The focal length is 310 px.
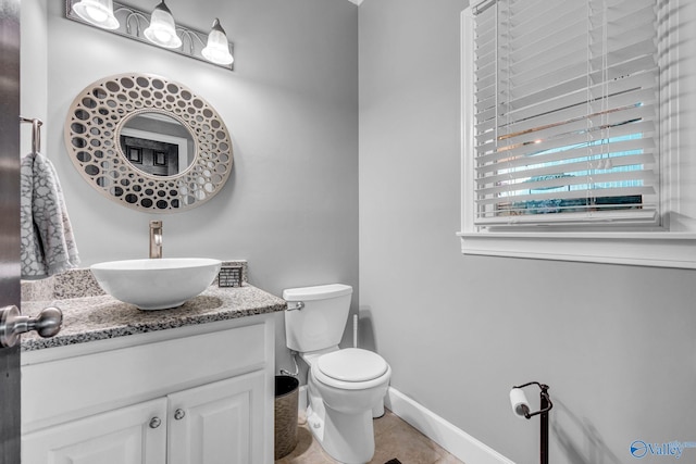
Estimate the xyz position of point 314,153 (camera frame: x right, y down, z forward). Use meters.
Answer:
(-0.22, -0.51, 2.04)

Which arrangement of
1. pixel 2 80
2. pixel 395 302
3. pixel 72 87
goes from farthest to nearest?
pixel 395 302 > pixel 72 87 > pixel 2 80

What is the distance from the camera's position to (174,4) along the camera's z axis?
62.6 inches

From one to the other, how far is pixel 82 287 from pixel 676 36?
7.60 feet

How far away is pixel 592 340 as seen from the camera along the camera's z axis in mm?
1132

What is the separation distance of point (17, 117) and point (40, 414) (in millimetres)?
794

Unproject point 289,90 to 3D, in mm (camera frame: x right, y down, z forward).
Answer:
(-359, -873, 1926)

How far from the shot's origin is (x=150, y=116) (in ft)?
4.95

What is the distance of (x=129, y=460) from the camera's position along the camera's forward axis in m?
0.96

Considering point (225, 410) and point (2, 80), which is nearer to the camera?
point (2, 80)

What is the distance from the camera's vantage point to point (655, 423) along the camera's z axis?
3.28 ft

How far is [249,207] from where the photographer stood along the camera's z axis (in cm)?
179

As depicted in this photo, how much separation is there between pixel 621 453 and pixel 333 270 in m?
1.55

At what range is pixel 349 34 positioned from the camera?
7.20 ft

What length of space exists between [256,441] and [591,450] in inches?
48.5

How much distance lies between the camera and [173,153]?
5.15 feet

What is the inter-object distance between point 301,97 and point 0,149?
1676mm

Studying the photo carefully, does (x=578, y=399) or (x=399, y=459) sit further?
(x=399, y=459)

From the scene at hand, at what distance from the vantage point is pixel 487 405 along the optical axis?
145cm

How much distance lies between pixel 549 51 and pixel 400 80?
2.76 feet

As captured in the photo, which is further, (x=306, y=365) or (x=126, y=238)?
(x=306, y=365)

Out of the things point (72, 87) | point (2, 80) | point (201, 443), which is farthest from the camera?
point (72, 87)

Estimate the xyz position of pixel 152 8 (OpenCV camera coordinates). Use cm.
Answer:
(-95, -109, 152)
